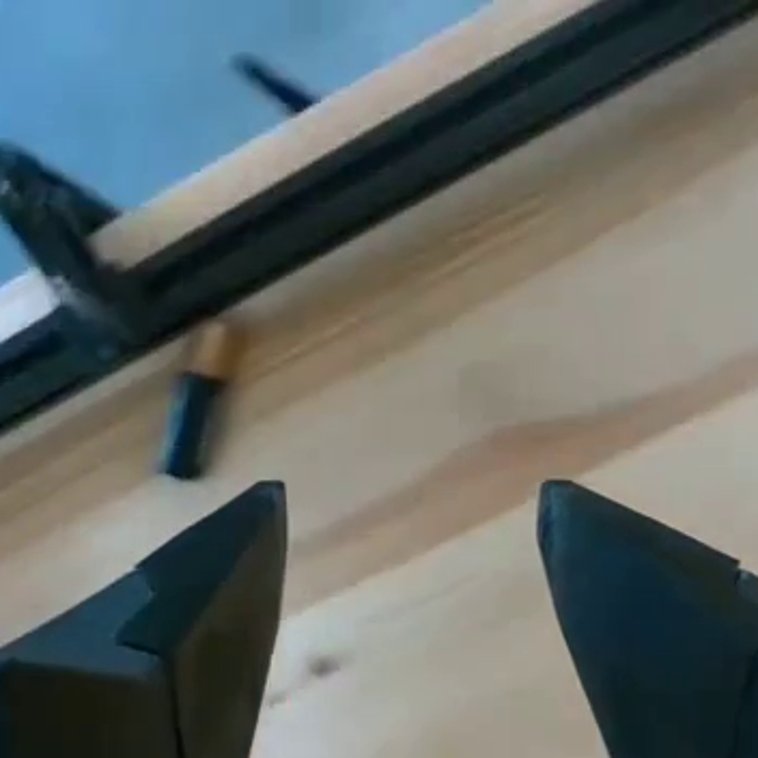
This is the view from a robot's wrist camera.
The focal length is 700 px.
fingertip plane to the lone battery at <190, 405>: 0.105 m
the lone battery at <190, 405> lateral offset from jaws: 0.063 m left
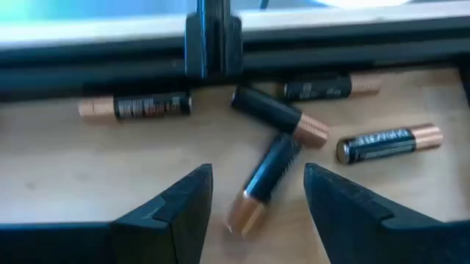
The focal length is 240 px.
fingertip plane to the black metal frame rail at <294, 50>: 0.021 m
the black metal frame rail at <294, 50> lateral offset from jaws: 0.015 m right
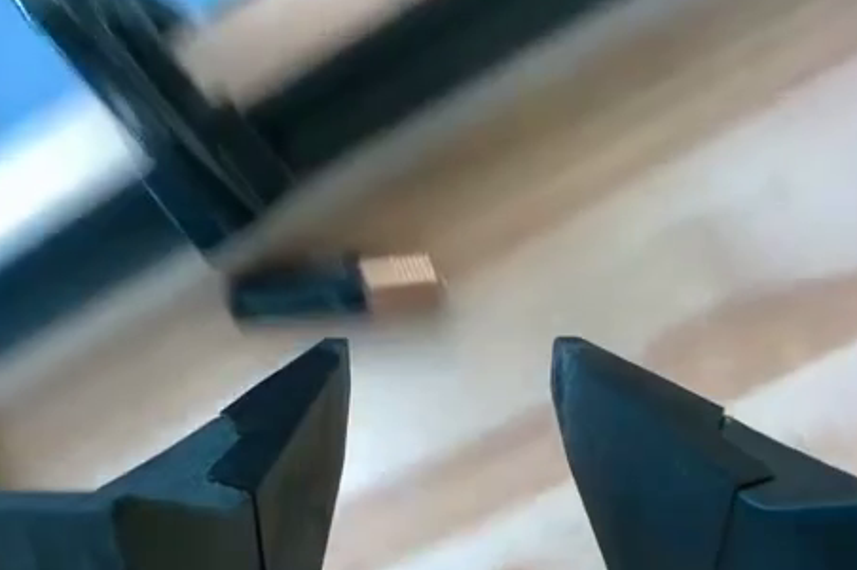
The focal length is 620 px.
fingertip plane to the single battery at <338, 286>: 0.030 m
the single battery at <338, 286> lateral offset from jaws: 0.025 m left
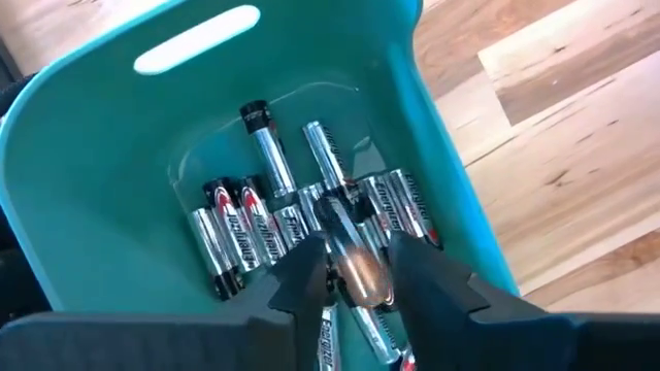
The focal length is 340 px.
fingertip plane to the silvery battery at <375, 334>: 0.038 m
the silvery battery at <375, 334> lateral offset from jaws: 0.012 m right
